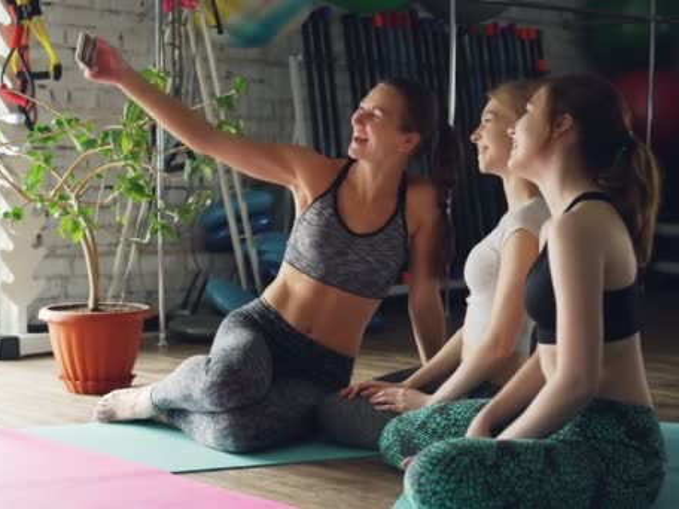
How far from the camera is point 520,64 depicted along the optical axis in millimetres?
7200

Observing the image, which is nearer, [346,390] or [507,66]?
[346,390]

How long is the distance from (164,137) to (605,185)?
9.71ft

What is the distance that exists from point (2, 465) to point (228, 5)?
287cm

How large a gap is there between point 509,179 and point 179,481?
38.7 inches

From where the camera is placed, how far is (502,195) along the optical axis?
281 inches

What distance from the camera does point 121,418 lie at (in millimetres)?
3455

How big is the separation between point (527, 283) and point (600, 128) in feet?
0.99

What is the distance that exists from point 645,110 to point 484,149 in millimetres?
4621

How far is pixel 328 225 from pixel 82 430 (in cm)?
84

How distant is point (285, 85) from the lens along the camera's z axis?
631 centimetres

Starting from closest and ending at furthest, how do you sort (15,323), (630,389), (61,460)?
(630,389)
(61,460)
(15,323)

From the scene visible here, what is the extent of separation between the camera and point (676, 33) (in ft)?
24.8

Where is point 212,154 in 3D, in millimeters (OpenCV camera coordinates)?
(-300, -237, 3098)

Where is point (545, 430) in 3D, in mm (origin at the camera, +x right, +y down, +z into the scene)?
(349, 298, 2238)

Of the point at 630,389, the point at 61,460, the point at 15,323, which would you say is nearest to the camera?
the point at 630,389

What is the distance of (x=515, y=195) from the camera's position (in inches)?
115

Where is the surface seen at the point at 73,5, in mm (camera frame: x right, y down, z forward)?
(-1098, -1030, 5408)

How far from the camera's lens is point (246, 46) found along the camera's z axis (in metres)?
5.58

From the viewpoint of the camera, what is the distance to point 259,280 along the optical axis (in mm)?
5496

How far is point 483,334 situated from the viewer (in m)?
2.96

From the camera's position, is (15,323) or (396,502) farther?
(15,323)
